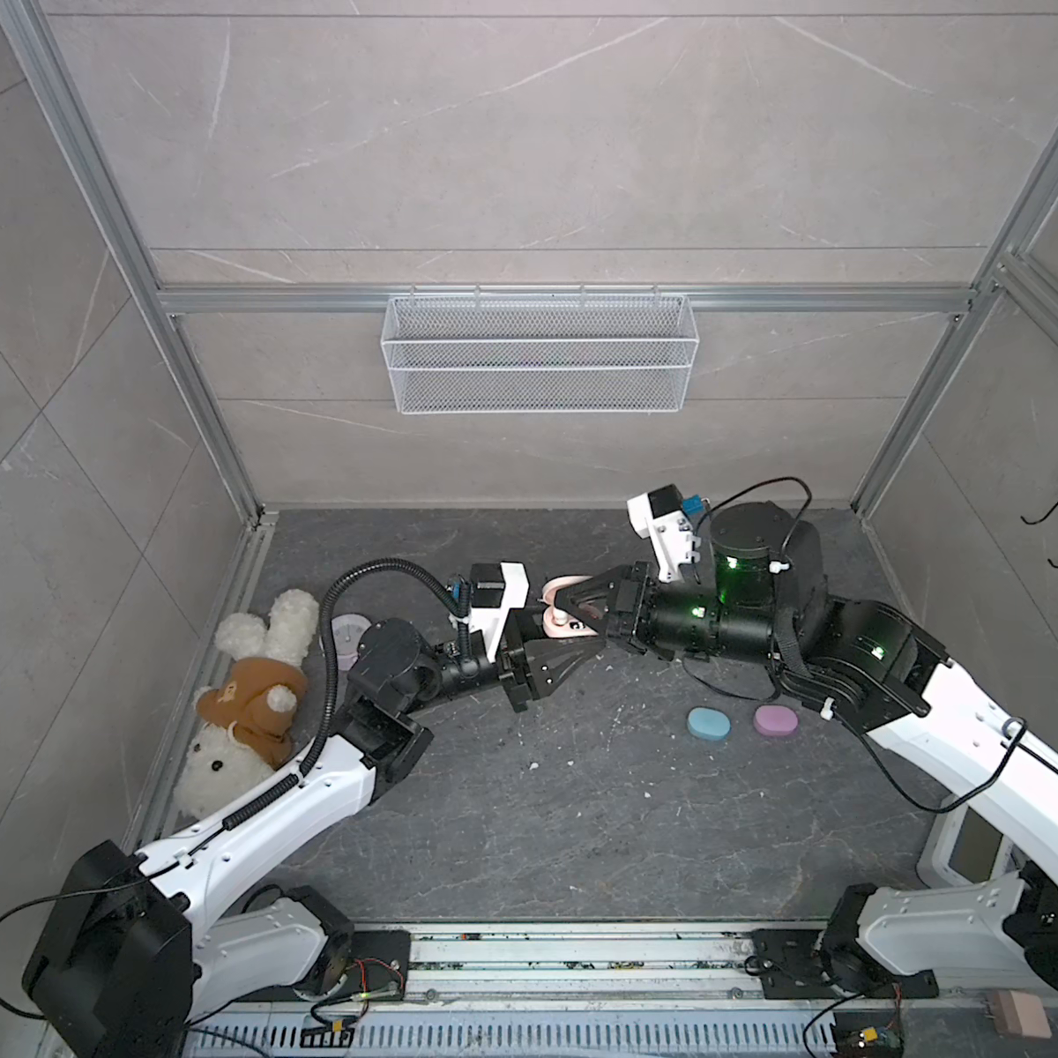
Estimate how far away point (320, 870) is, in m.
0.822
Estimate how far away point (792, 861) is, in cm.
82.8
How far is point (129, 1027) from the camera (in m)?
0.394
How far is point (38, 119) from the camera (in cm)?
74.1
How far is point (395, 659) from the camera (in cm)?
54.2
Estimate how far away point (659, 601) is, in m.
0.521
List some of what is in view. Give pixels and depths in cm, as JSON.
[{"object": "slotted cable duct rail", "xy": [586, 991], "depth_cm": 74.1}, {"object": "pink block beside rail", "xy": [1014, 1013], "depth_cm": 70.1}]
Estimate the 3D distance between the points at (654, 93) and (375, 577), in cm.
67.5
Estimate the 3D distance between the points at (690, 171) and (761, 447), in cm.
50.6
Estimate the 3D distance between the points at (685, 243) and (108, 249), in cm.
77.9
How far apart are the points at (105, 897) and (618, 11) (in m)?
0.955
